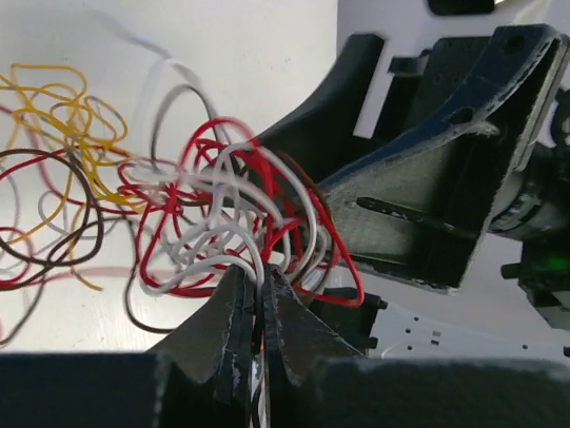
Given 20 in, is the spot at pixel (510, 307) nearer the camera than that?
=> No.
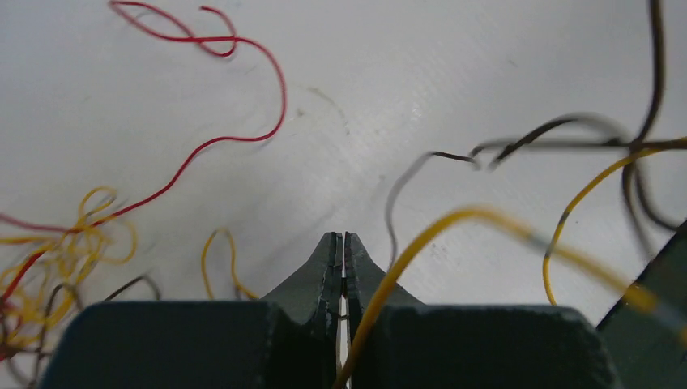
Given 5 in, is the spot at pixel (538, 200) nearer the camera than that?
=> No.
